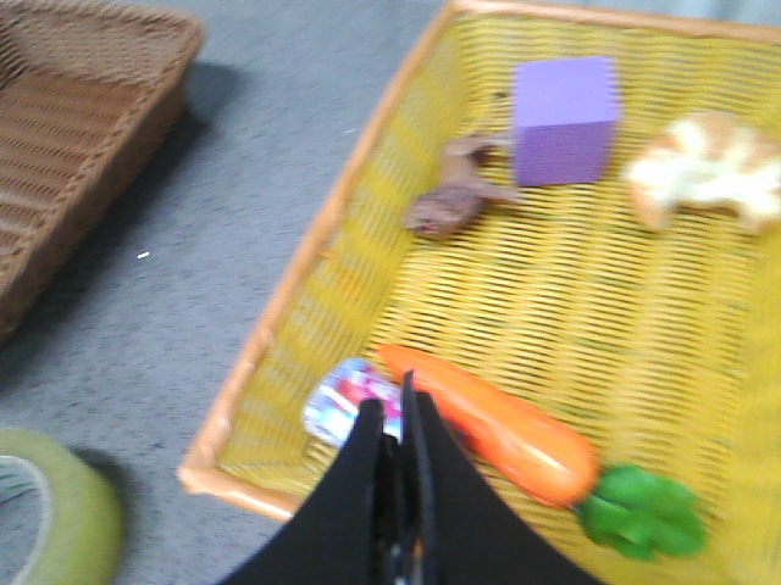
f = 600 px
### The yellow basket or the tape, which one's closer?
the tape

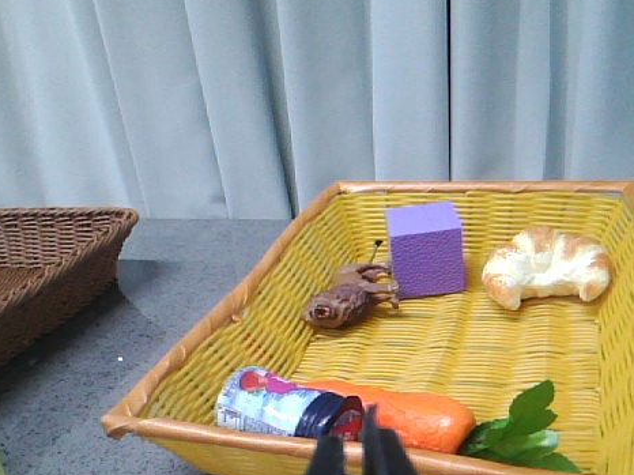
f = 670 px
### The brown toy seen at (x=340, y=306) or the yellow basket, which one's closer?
the yellow basket

